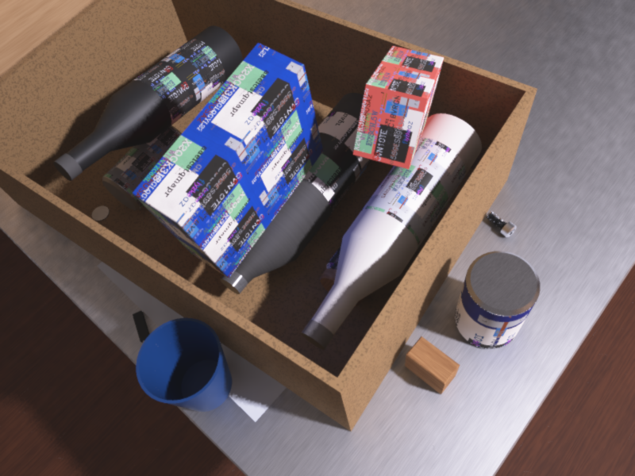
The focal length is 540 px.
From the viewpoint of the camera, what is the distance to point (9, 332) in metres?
1.397

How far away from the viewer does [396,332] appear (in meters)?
0.551

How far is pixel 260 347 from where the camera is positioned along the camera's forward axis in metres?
0.515

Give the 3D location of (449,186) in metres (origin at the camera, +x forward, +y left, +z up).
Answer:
(0.606, -0.149, 0.058)

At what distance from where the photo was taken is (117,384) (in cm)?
129.6

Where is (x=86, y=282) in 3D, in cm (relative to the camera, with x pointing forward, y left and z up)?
(73.5, 31.4, -6.0)

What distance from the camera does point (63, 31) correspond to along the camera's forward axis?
2.438 ft

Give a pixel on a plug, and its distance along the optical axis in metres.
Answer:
(140, 325), 0.687 metres

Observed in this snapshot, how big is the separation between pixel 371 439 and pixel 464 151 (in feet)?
1.116

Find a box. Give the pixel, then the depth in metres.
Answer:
[236, 160], 0.506 metres

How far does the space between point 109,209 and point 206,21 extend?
13.27 inches

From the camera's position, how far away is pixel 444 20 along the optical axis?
3.026 ft

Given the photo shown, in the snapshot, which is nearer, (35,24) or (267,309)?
(267,309)

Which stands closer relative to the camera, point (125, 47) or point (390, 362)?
point (390, 362)

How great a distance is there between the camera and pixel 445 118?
24.59 inches

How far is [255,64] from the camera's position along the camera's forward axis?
530 mm

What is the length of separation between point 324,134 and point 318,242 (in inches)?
5.62

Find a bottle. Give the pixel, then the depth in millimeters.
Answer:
(157, 98), 709 millimeters

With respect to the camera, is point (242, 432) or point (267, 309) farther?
point (267, 309)

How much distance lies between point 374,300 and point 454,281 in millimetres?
104
